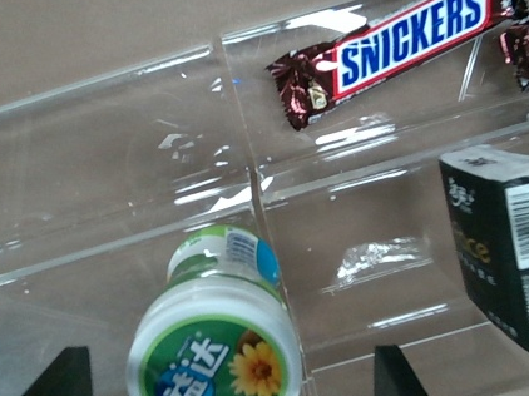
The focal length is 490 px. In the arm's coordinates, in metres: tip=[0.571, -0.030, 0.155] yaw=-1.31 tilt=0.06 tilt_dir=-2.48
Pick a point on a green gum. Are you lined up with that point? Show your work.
Green gum: at (217, 354)
Spot straight below the gripper: (237, 350)
Gap right in the image ≈ -0.006 m
Gap up in the image ≈ 0.004 m
Image right, in the arm's axes = (cos(yaw), sin(yaw)) = (cos(-1.31), sin(-1.31)) = (0.258, -0.966)
Image up, in the arm's axes = (-sin(yaw), cos(yaw)) = (0.966, 0.258)
Move = gap right × image right + gap up × image up = -0.006 × (0.258, -0.966) + 0.004 × (0.966, 0.258) = (0.002, 0.007) m
Goal = tip + move = (0.571, -0.030) + (0.002, 0.007) = (0.573, -0.023) m
Length of the move = √(0.002² + 0.007²) = 0.007 m
Lined up (within 0.02 m)? 0.007 < 0.02, so yes
